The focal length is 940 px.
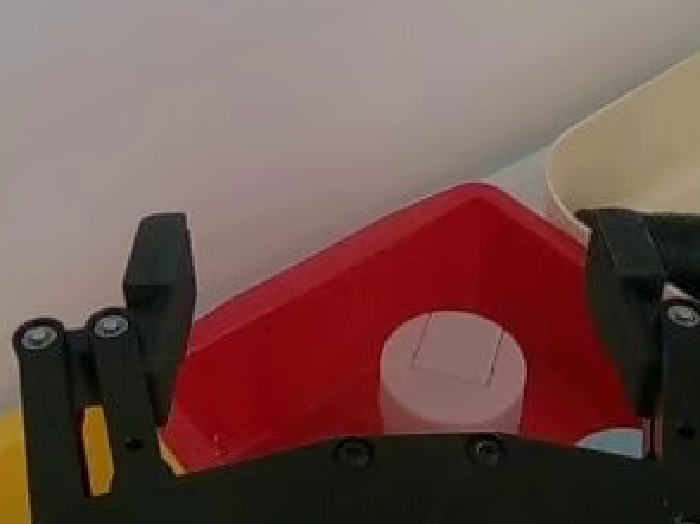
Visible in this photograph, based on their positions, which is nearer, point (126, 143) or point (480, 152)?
point (126, 143)

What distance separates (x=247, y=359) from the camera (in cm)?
37.5

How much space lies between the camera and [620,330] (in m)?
0.16

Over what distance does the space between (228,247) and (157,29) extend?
128 millimetres

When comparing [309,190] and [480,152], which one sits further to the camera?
[480,152]

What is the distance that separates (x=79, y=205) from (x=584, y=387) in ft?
0.76

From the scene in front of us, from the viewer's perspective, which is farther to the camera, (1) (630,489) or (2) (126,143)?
(2) (126,143)

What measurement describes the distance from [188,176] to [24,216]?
7.4 cm

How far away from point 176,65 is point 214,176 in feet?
0.21

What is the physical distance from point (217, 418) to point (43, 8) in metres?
0.17

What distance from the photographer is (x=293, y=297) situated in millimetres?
373

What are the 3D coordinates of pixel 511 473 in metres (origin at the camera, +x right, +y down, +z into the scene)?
(0.019, 0.024, 0.112)

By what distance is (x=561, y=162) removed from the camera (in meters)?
0.43

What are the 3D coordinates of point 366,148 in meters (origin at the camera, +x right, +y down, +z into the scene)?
(0.009, -0.060, 0.485)

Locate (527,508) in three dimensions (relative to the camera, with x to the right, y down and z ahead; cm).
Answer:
(2.0, 2.7, 10.8)

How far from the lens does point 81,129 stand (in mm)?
380

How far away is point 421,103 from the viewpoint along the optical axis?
492mm

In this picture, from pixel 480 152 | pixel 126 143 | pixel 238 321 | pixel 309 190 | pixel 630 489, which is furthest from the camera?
pixel 480 152

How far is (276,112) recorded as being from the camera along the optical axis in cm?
43.6

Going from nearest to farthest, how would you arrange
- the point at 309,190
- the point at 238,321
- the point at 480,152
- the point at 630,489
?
1. the point at 630,489
2. the point at 238,321
3. the point at 309,190
4. the point at 480,152

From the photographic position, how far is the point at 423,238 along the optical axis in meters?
0.40

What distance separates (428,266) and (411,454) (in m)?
0.30

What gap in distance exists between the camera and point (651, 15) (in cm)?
57.4
